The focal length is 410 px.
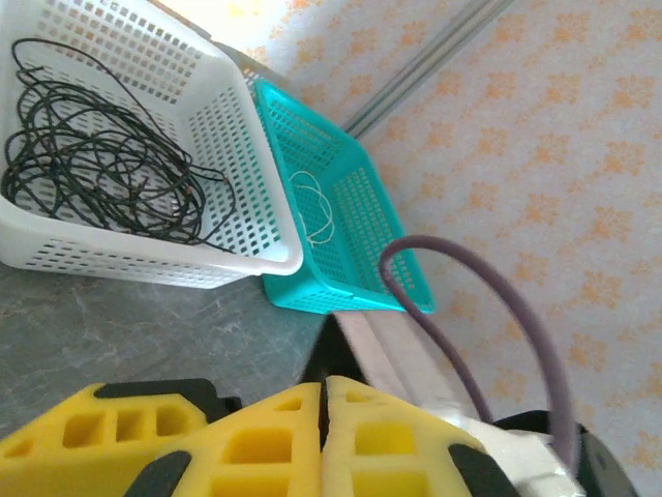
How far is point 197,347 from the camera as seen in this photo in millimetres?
386

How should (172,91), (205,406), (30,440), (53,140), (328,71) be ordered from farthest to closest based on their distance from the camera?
(328,71), (172,91), (53,140), (205,406), (30,440)

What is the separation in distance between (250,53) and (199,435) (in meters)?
0.638

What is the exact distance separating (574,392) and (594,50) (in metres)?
0.507

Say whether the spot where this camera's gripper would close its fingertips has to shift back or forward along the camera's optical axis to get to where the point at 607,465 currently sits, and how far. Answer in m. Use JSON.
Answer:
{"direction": "forward", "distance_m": 0.062}

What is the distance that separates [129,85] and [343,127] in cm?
43.7

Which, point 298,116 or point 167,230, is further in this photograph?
point 298,116

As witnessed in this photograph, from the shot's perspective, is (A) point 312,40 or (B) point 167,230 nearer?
(B) point 167,230

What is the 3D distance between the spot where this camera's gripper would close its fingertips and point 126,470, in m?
0.065

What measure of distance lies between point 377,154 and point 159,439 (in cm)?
75.7

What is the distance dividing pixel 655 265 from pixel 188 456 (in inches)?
26.33

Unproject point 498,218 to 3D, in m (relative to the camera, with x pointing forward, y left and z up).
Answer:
(0.670, -0.284, 0.050)

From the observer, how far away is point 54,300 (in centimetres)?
31.7

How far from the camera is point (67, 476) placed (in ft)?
0.345

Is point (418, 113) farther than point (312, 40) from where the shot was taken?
Yes

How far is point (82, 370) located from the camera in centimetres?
30.4

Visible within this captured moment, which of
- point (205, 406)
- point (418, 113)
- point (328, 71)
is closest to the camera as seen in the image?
point (205, 406)

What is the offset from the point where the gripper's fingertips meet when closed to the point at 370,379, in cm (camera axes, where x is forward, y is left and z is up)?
(0.4, -1.0, 0.4)

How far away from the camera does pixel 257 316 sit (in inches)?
18.34

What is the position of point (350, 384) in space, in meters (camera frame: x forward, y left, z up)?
(0.086, -0.005, -0.029)

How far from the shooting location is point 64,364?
298 mm

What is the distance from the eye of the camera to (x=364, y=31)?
655 millimetres

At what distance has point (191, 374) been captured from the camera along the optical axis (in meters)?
0.367

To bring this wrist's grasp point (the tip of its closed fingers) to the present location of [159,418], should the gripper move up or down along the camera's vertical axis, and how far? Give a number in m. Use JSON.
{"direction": "down", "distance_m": 0.019}

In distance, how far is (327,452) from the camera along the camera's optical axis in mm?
61

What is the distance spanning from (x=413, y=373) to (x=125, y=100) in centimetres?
52.1

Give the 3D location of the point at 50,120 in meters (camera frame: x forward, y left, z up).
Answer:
(0.375, 0.257, 0.120)
